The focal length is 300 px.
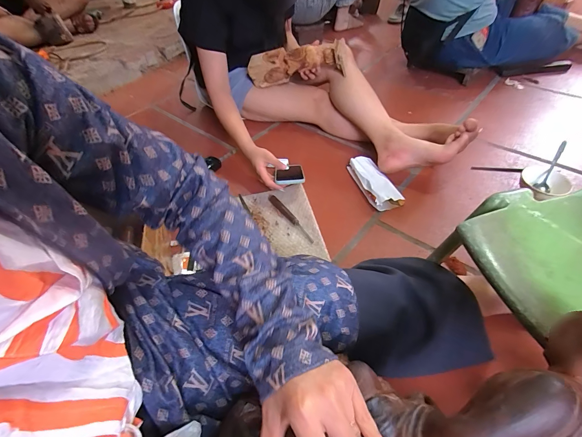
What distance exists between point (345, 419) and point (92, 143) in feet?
0.956

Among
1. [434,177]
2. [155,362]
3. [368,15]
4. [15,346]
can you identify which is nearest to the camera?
[15,346]

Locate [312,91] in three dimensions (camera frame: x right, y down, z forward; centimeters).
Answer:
(7.1, -41.0, 96.4)

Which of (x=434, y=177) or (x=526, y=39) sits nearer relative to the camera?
(x=434, y=177)

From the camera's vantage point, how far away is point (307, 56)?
0.883 metres

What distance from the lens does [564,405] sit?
0.216m

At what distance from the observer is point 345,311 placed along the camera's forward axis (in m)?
0.399

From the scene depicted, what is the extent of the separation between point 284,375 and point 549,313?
0.283 metres

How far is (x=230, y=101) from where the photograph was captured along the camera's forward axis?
33.63 inches

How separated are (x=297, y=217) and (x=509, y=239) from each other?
46.7 cm

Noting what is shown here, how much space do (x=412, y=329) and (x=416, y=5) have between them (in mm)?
1225

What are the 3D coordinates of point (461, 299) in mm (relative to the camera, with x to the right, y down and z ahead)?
(272, 130, 476)

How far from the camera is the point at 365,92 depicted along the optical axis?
35.15 inches

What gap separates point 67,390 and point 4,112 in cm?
20.1

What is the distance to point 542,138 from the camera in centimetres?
93.0

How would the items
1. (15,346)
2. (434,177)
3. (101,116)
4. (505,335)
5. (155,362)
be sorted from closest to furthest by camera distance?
(15,346) → (101,116) → (155,362) → (505,335) → (434,177)

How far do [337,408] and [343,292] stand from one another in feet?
0.602

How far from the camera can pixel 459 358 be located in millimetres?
490

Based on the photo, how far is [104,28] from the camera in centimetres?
164.6

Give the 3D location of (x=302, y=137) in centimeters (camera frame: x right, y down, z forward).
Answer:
(4.0, -27.7, 101.6)

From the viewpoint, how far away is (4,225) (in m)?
0.176

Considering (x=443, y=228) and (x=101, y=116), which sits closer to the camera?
(x=101, y=116)
